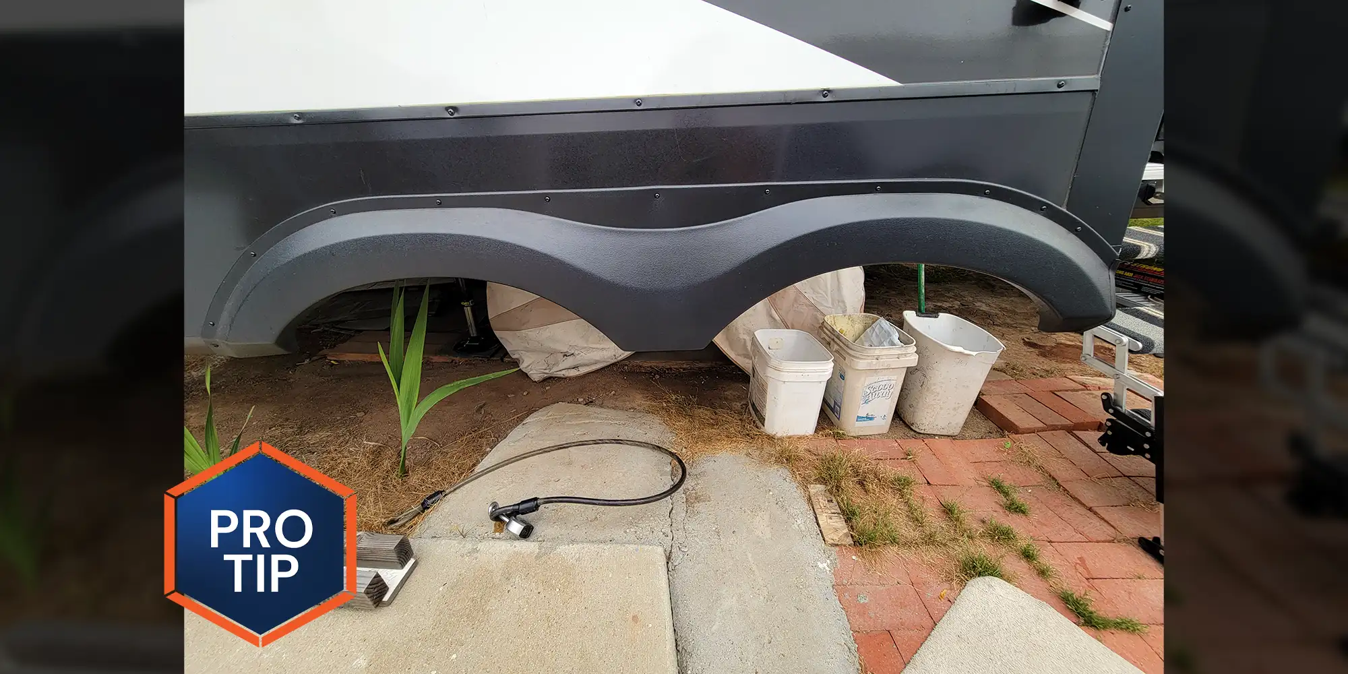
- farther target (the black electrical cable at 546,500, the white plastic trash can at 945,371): the white plastic trash can
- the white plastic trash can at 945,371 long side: 0.36 m
